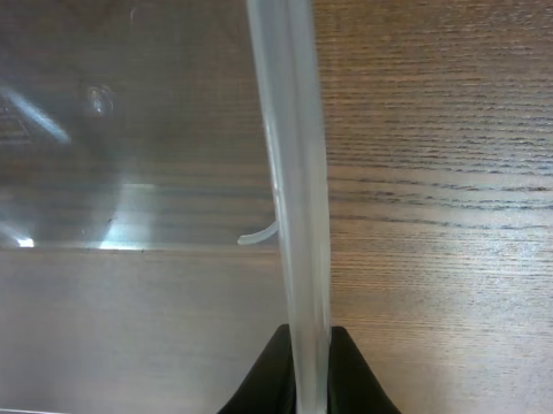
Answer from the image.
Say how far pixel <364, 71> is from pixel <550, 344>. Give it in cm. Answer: 18.6
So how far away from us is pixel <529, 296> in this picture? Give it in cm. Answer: 18.1
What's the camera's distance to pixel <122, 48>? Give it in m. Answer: 0.151
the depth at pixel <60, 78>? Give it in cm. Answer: 16.3
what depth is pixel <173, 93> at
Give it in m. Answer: 0.157
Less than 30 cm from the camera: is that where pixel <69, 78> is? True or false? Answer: True
